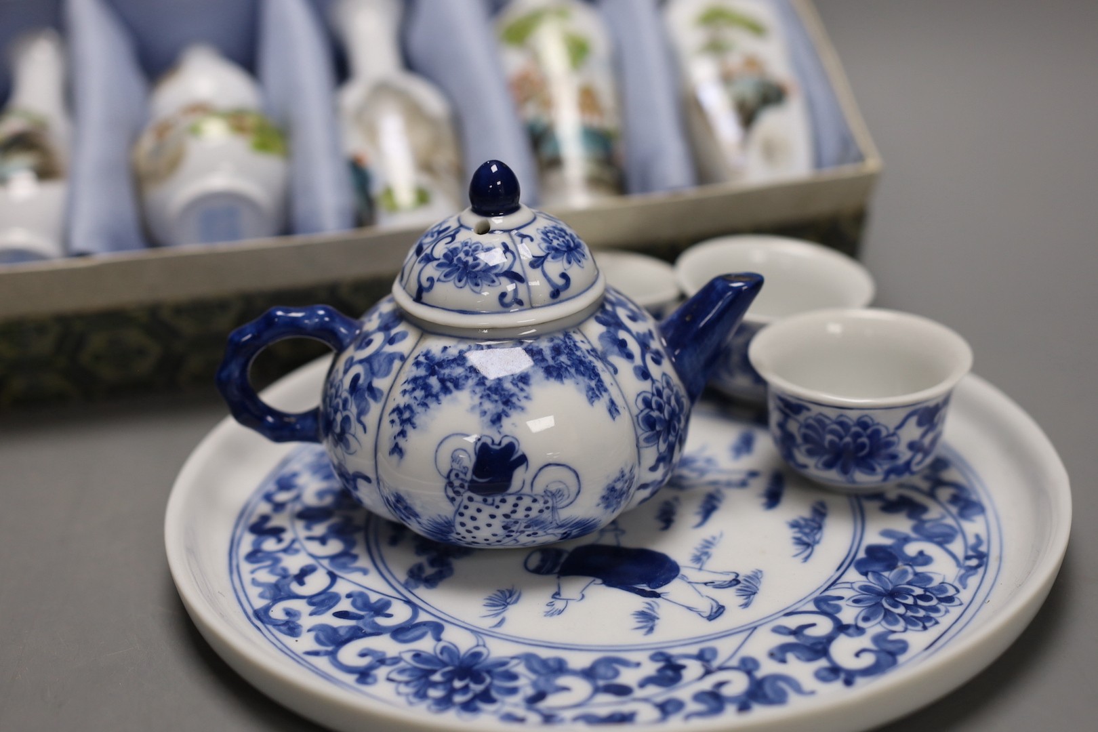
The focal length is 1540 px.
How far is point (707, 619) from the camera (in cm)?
26.8
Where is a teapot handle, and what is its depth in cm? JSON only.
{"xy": [260, 340], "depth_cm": 27.9}
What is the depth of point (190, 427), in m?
0.359
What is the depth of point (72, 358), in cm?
35.9
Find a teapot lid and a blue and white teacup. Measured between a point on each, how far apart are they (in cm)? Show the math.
Teapot lid: pixel (499, 263), depth ≈ 26.0 cm
Blue and white teacup: pixel (859, 392), depth ≈ 31.5 cm
Gap across the image ≈ 7.5 cm
Depth gap = 31.5 − 26.0 = 5.5 cm
Distance = √(gap across the image² + depth gap²) = √(7.5² + 5.5²) = 9.3 cm
